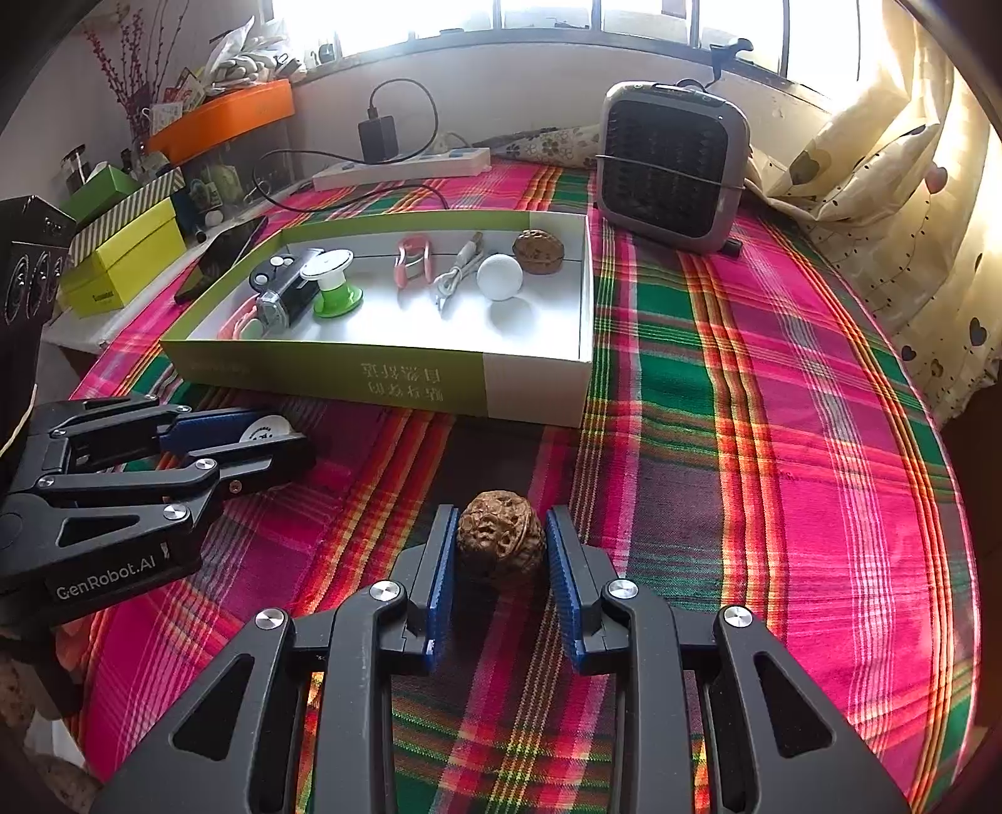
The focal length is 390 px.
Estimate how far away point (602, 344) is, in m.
0.187
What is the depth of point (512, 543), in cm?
10.1
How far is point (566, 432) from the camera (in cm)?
15.3
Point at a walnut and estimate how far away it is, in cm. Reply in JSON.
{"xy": [502, 543], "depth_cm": 10.0}
